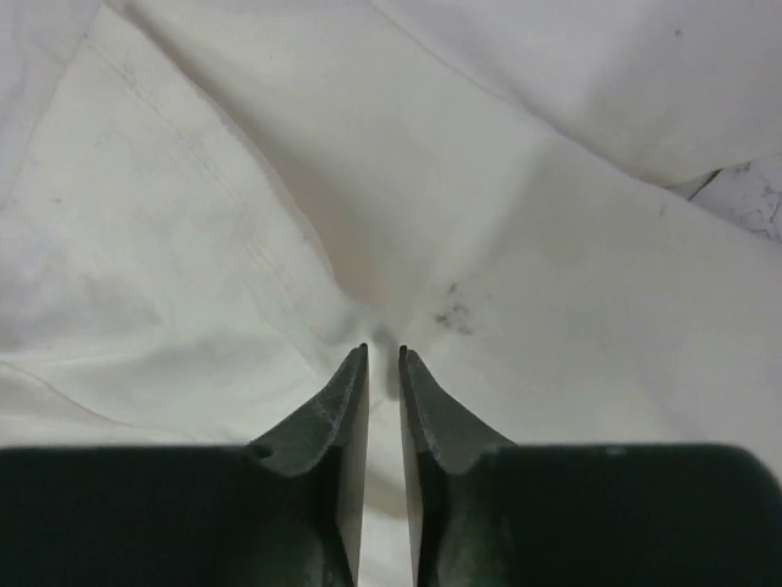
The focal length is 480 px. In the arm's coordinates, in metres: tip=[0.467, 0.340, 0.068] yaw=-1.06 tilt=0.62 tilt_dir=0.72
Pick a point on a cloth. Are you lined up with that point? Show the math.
Cloth: pixel (257, 190)
Where the gripper would land if it went straight down: (401, 313)
Gap right in the picture: about -0.057 m
Gap up in the picture: about 0.049 m
Picture right, in the arm's axes = (cos(yaw), sin(yaw)) = (cos(-1.06), sin(-1.06)) = (0.489, -0.872)
Picture up, in the arm's axes = (-sin(yaw), cos(yaw)) = (0.872, 0.489)
Move = gap right * picture right + gap up * picture up = -0.057 * (0.489, -0.872) + 0.049 * (0.872, 0.489) = (0.015, 0.074) m
Target = tip + move = (0.467, 0.340) + (0.015, 0.074) = (0.482, 0.414) m
Distance to move = sqrt(0.015^2 + 0.074^2) = 0.076 m
Lined up (within 0.02 m)? 0.076 >= 0.02, so no
